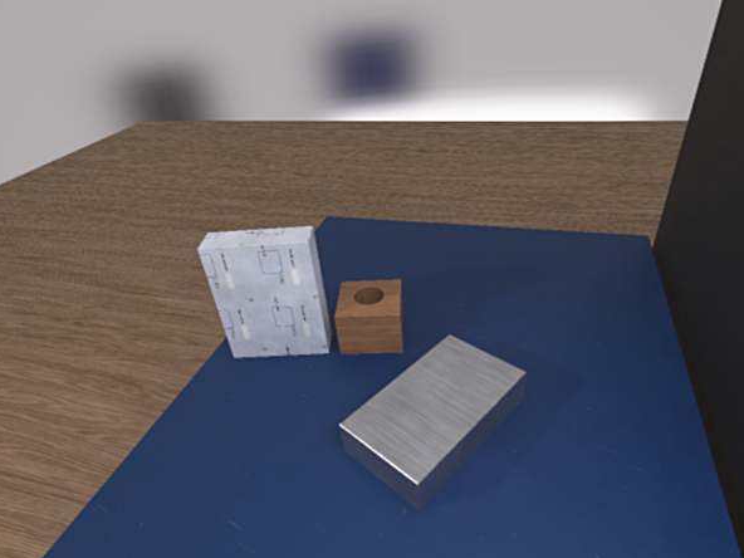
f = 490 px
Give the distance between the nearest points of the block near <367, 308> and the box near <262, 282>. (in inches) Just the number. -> 0.8
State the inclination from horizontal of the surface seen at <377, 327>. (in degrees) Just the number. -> 90
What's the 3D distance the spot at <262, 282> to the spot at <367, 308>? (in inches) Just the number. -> 6.8
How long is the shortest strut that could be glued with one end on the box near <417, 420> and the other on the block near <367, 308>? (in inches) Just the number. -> 2.8
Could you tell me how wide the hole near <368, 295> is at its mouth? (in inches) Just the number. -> 2.0
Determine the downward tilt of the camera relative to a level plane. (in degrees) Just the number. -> 33
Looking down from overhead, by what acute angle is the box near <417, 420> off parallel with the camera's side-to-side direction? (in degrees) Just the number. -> 45
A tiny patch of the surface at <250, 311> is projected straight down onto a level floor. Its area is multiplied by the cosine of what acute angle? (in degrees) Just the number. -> 90
